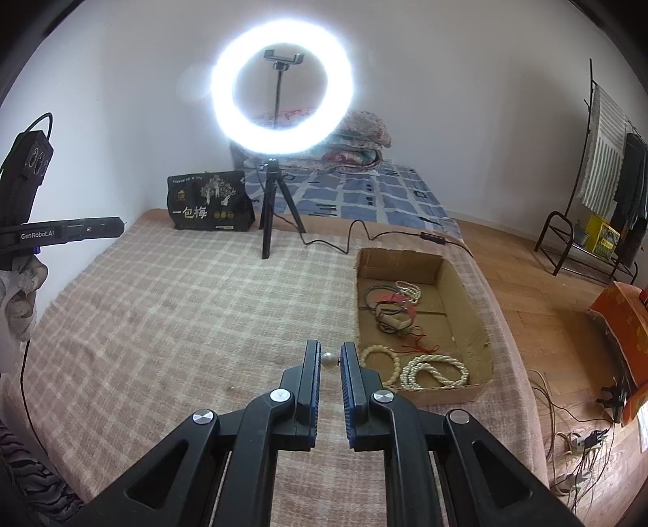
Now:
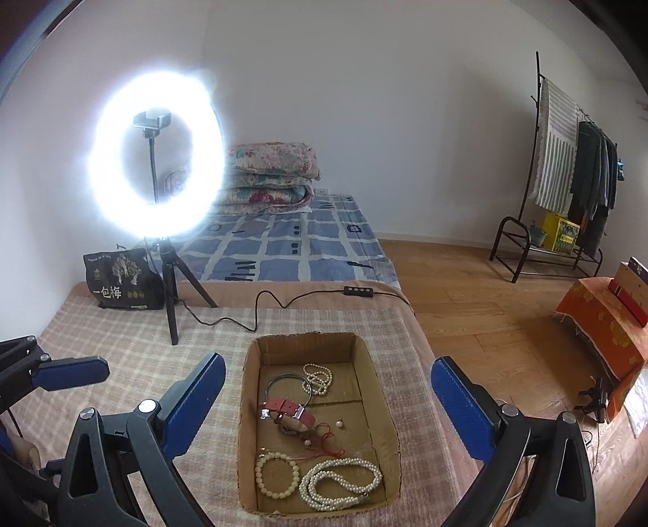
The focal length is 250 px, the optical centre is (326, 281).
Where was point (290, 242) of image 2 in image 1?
[365, 196]
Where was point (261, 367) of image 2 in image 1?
[358, 278]
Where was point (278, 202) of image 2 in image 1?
[349, 162]
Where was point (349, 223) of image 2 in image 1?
[415, 189]
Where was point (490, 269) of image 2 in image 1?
[534, 259]
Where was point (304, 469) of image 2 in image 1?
[403, 362]
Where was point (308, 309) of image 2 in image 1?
[392, 243]
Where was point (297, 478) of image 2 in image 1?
[398, 368]
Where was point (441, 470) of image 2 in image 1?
[511, 380]
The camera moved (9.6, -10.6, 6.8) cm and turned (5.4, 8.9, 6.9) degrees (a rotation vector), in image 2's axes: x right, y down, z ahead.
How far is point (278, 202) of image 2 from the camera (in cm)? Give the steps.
Match in image 1: (349, 162)
Lens distortion: too large to triangulate
Depth ≈ 110.1 cm
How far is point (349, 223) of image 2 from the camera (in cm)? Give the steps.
Match in image 1: (415, 189)
Lens distortion: too large to triangulate
Depth ≈ 108.3 cm
